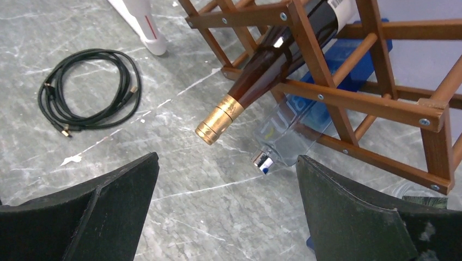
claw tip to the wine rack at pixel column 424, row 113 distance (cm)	16.9
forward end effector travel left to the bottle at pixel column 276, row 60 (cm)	17.3
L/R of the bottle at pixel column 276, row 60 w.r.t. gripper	right
